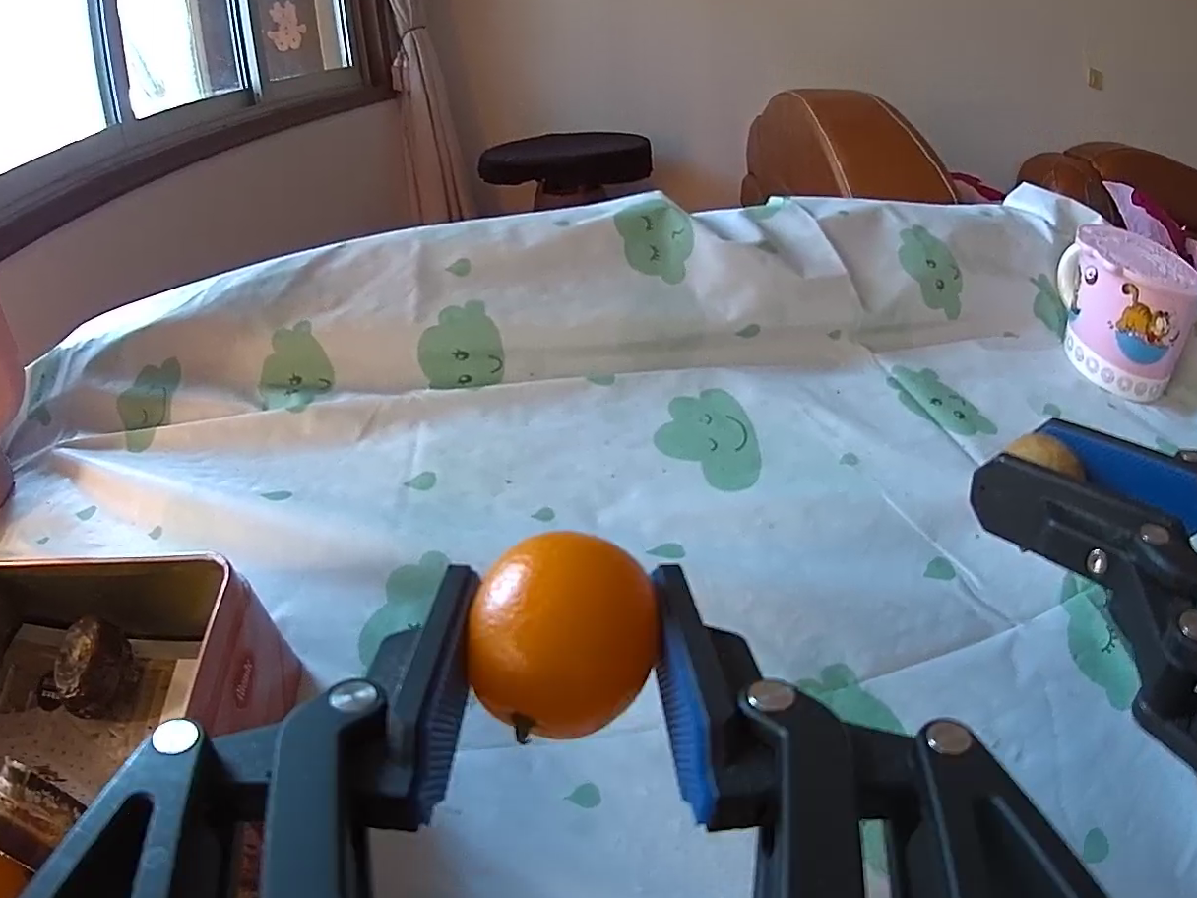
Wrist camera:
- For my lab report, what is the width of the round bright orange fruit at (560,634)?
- 0.033 m.
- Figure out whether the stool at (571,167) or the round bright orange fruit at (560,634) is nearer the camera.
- The round bright orange fruit.
